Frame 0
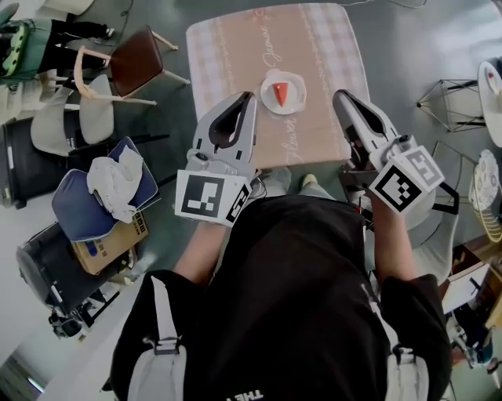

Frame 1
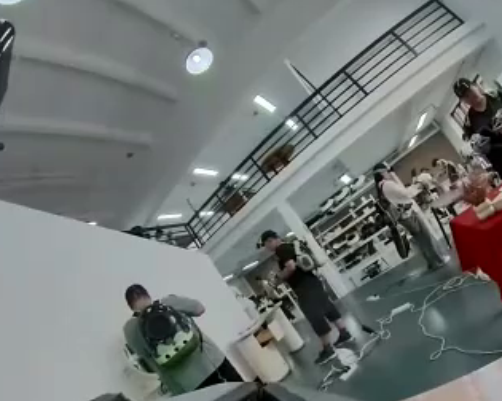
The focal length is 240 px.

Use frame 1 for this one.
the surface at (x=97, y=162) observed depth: 6.3 m
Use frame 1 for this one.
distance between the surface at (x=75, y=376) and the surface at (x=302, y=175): 4.8 m
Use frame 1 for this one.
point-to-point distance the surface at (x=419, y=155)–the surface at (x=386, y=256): 4.3 m
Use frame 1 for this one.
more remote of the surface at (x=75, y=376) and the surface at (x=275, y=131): the surface at (x=275, y=131)
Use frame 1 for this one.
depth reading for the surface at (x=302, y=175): 5.0 m
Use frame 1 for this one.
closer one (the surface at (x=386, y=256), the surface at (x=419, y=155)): the surface at (x=386, y=256)
